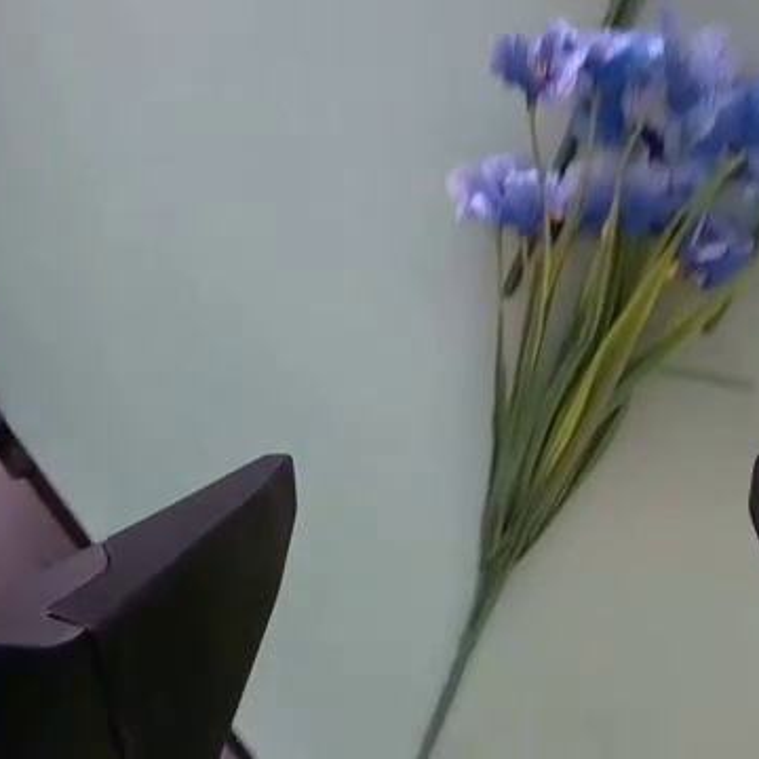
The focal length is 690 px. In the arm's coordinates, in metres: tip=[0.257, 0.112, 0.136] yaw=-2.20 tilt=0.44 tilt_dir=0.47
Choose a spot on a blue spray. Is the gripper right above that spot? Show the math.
Blue spray: at (650, 157)
Where the gripper would land: (660, 371)
Offset right in the image ≈ -0.003 m
Offset up in the image ≈ 0.066 m
Image right, in the arm's axes = (cos(yaw), sin(yaw)) = (cos(-2.20), sin(-2.20)) = (-0.589, -0.808)
Image up, in the arm's axes = (-sin(yaw), cos(yaw)) = (0.808, -0.589)
Move = offset right * image right + offset up * image up = -0.003 * (-0.589, -0.808) + 0.066 * (0.808, -0.589) = (0.055, -0.036) m
Goal = tip + move = (0.257, 0.112) + (0.055, -0.036) = (0.312, 0.076) m
Length of the move = sqrt(0.055^2 + (-0.036)^2) = 0.066 m
Lined up (within 0.02 m)? 0.066 >= 0.02, so no
